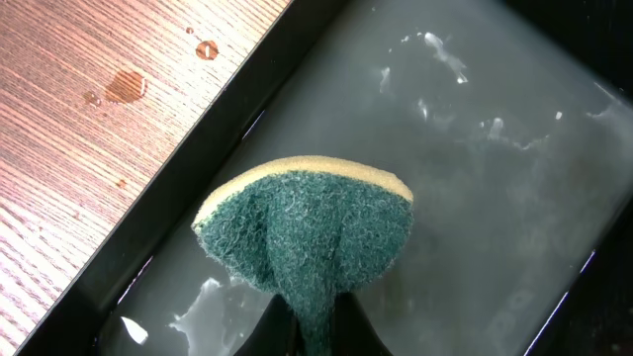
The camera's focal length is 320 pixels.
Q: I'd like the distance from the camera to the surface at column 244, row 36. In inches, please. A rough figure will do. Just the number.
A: 6
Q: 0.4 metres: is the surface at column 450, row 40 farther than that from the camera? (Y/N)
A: N.
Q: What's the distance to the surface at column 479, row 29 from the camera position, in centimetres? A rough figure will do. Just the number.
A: 16
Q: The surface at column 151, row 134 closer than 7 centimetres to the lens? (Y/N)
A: N.
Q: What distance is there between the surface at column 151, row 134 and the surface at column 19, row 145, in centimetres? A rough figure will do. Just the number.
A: 6
